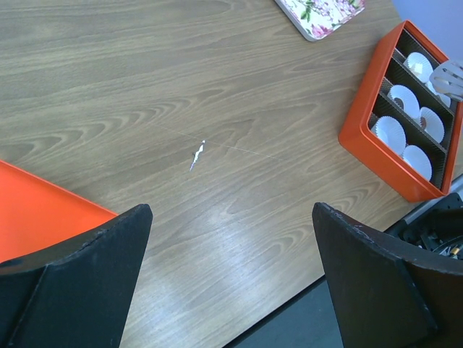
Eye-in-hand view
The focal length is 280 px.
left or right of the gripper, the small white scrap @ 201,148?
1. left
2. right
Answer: 1. left
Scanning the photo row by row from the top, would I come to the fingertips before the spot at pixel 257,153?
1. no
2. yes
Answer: 1. no
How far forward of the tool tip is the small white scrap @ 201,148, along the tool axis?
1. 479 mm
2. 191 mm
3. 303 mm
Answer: 2. 191 mm
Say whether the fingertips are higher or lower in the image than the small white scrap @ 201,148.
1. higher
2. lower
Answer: 2. lower
